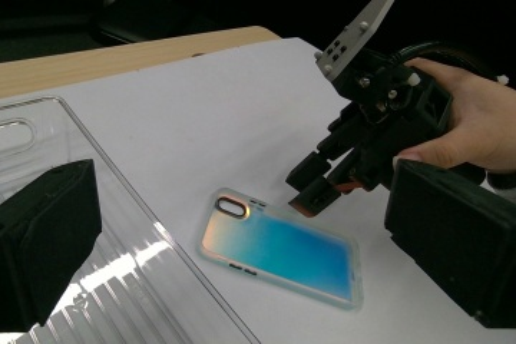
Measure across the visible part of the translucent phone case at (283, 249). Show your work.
Physical span ≈ 14.6 cm
Edges: (208, 220), (359, 278)
Span in pixels = √((359 − 208)² + (278 − 220)²) = 162 px
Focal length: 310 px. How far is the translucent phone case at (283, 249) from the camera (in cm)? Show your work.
Distance = focal length × physical span ÷ span in pixels = 310 × 14.6 ÷ 162 = 27.9 cm
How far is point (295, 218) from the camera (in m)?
0.307
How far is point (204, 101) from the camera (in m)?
0.405
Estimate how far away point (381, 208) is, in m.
0.353
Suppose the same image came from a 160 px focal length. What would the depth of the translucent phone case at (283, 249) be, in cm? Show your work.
Distance = focal length × physical span ÷ span in pixels = 160 × 14.6 ÷ 162 = 14.4 cm
